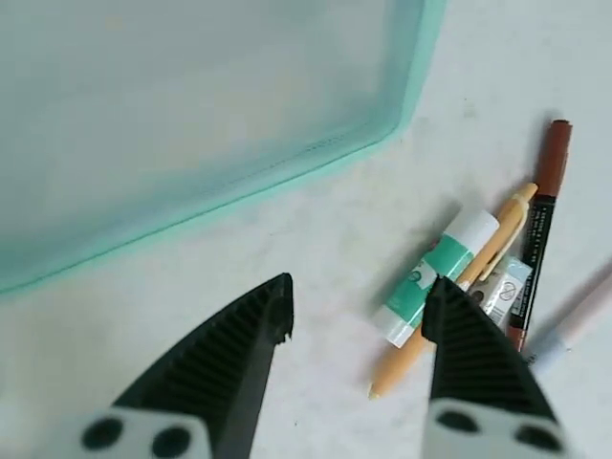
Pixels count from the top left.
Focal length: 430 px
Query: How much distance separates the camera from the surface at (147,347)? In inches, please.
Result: About 7.9 inches from the camera.
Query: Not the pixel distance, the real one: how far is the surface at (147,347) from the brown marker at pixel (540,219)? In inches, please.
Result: That's roughly 8.3 inches.
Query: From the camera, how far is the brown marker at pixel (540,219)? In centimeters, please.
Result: Roughly 23.5 centimeters from the viewpoint.
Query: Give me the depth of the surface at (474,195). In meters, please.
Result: The surface at (474,195) sits about 0.232 meters away.
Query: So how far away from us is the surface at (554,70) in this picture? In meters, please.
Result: Around 0.234 meters.
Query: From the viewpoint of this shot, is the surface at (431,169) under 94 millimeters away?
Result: No.
